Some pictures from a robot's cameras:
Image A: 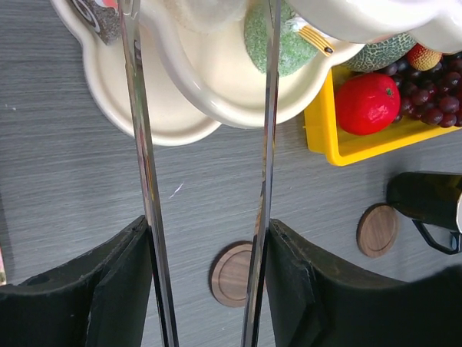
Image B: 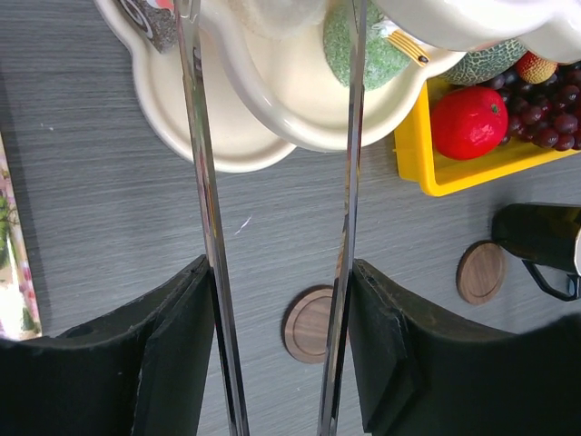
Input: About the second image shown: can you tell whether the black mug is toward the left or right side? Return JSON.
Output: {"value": "right"}
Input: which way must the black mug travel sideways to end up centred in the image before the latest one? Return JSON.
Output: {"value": "left"}
